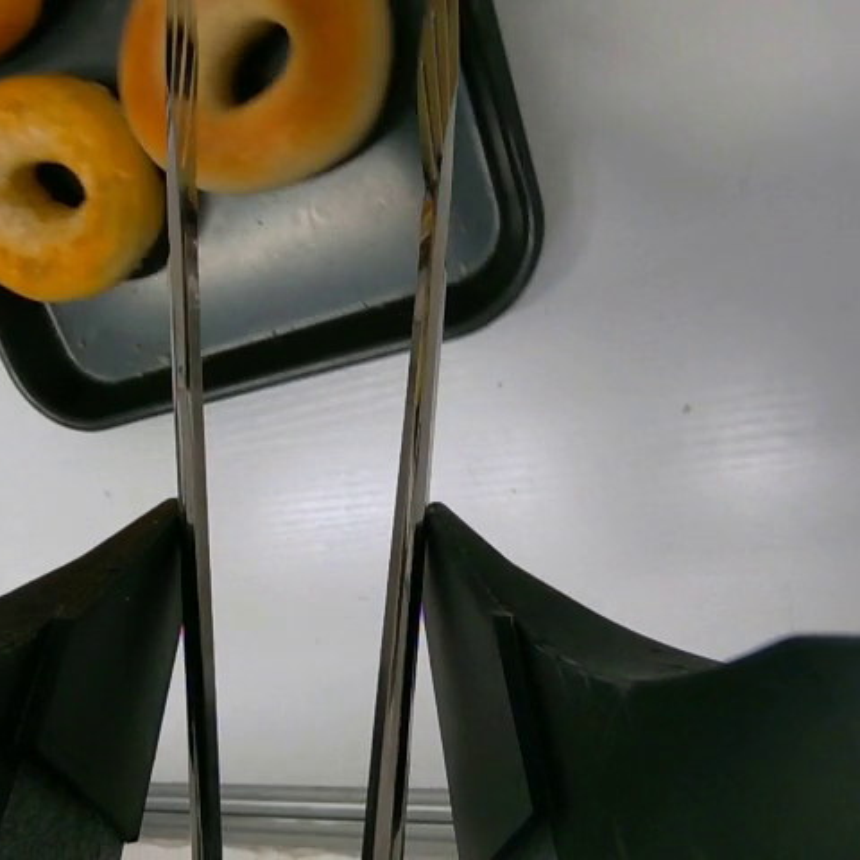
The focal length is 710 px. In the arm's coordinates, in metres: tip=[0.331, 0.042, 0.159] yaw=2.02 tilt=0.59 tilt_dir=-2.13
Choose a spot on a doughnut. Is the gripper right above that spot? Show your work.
Doughnut: at (316, 99)
Going straight down, the gripper lands at: (445, 343)
Offset right in the image ≈ -0.038 m
Offset up in the image ≈ 0.086 m
Image right, in the arm's axes = (cos(yaw), sin(yaw)) = (cos(2.02), sin(2.02)) = (-0.434, 0.901)
Image up, in the arm's axes = (-sin(yaw), cos(yaw)) = (-0.901, -0.434)
Move = offset right × image right + offset up × image up = -0.038 × (-0.434, 0.901) + 0.086 × (-0.901, -0.434) = (-0.061, -0.072) m
Target = tip + move = (0.331, 0.042) + (-0.061, -0.072) = (0.270, -0.030) m
Length of the move = √((-0.061)² + (-0.072)²) = 0.094 m
Lined up (within 0.02 m)? 0.094 ≥ 0.02, so no
